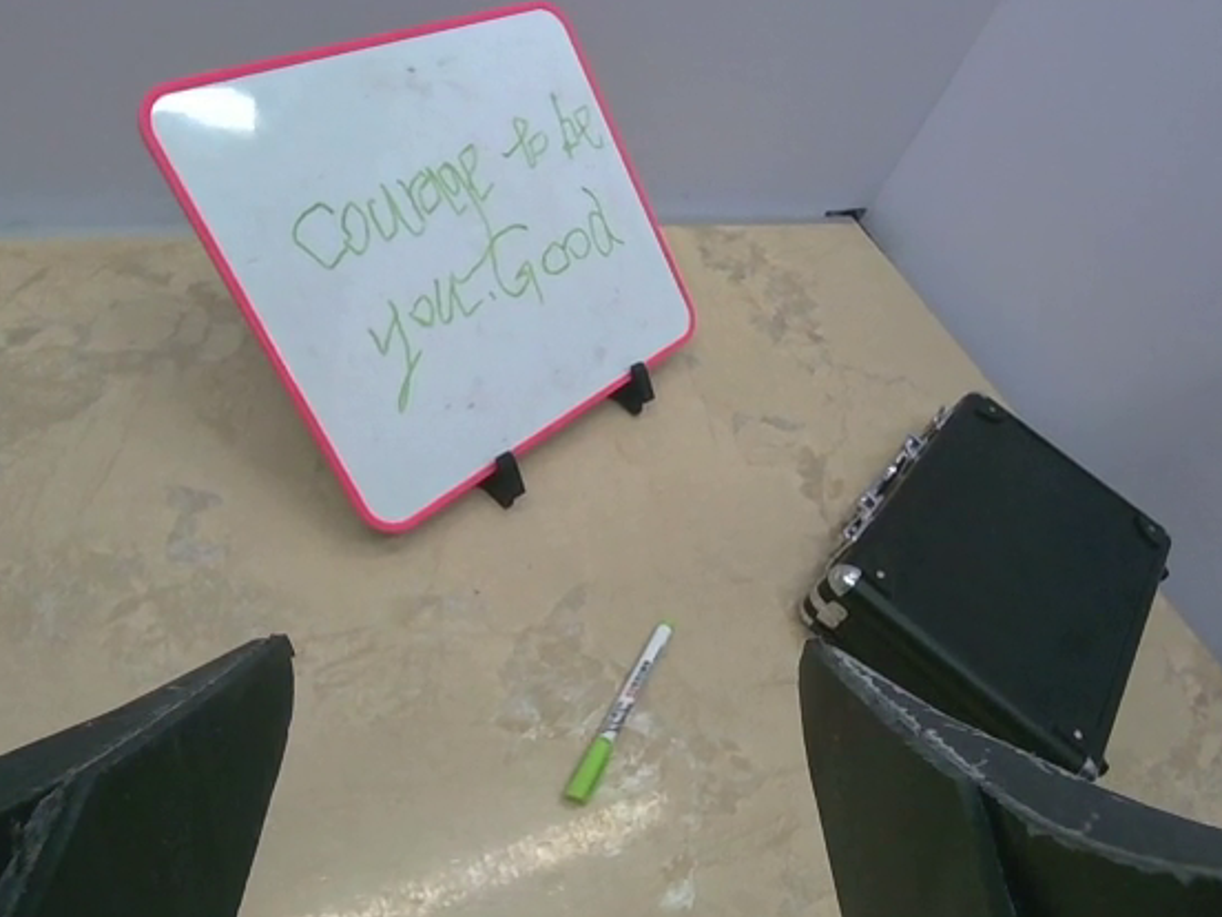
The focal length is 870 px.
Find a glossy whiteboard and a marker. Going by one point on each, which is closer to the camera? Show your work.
Glossy whiteboard: pixel (417, 209), depth ≈ 55.6 cm
Marker: pixel (585, 778), depth ≈ 48.9 cm
Compare the depths: 48.9 < 55.6
Answer: marker
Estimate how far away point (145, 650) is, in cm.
46.2
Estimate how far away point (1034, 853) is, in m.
0.07
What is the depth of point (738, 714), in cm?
55.4
